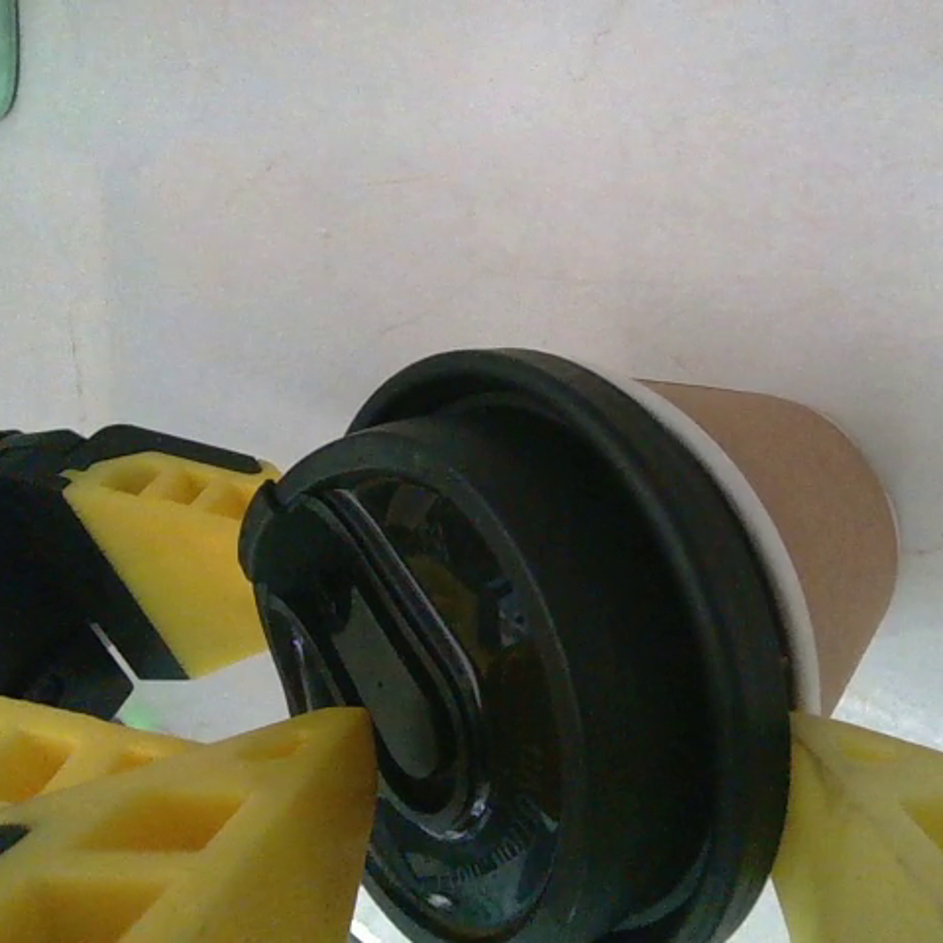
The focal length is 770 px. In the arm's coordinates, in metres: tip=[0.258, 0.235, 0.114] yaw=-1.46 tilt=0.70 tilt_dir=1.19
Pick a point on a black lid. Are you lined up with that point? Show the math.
Black lid: at (505, 568)
Going straight down, the gripper lands at: (577, 747)
Offset right in the image ≈ -0.001 m
Offset up in the image ≈ 0.025 m
Image right, in the arm's axes = (cos(yaw), sin(yaw)) = (cos(-1.46), sin(-1.46)) = (0.111, -0.994)
Image up, in the arm's axes = (-sin(yaw), cos(yaw)) = (0.994, 0.111)
Move = offset right × image right + offset up × image up = -0.001 × (0.111, -0.994) + 0.025 × (0.994, 0.111) = (0.025, 0.004) m
Goal = tip + move = (0.258, 0.235) + (0.025, 0.004) = (0.283, 0.239) m
Length of the move = √(0.025² + 0.004²) = 0.025 m
Lined up (within 0.02 m)? 0.025 ≥ 0.02, so no
